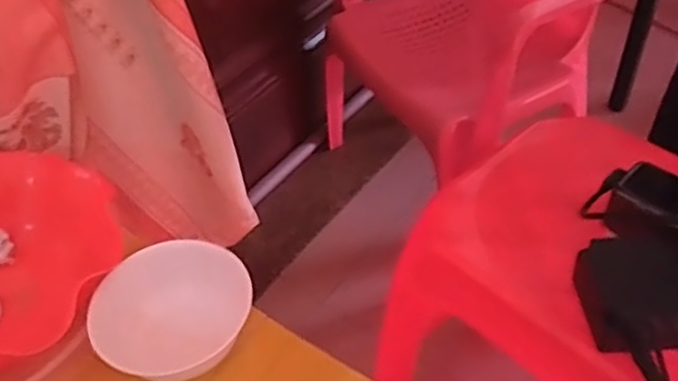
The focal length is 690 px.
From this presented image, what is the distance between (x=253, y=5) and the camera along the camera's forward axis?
114.3cm

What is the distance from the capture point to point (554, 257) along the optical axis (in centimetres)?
60.6

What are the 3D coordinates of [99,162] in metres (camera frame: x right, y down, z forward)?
(-0.247, -0.029, 0.705)

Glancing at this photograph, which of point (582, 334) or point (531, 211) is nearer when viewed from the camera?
point (582, 334)

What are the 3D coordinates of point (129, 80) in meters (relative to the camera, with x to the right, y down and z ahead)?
(-0.205, -0.108, 0.667)

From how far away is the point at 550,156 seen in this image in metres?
0.699

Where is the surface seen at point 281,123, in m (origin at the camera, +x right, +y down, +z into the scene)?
(-0.110, -0.128, 1.314)

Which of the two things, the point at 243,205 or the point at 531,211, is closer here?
the point at 531,211

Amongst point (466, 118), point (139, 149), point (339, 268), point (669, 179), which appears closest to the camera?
point (669, 179)

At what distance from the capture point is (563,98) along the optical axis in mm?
1079

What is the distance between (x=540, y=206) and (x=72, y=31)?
45.3 centimetres

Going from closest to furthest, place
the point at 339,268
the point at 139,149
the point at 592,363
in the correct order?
the point at 592,363 < the point at 139,149 < the point at 339,268

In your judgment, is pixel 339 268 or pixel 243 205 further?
pixel 339 268

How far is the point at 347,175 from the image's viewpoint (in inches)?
54.78

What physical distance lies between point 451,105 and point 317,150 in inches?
18.30

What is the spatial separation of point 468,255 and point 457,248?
13 millimetres

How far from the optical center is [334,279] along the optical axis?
1.097 m

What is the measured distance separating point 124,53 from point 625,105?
3.866ft

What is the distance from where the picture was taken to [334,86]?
1320 mm

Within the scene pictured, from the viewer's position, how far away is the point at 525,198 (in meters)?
0.659

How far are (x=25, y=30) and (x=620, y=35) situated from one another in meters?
1.313

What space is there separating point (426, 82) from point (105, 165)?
503 mm

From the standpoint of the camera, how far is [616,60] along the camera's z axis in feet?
4.910
